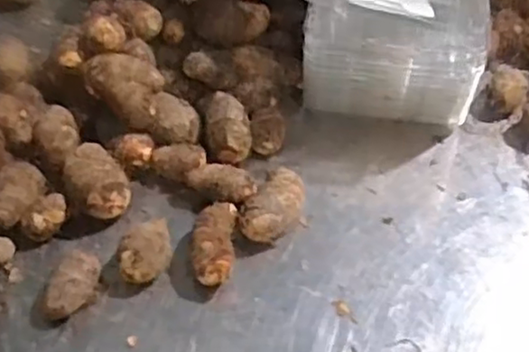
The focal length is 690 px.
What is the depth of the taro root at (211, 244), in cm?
63.5
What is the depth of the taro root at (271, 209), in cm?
65.9
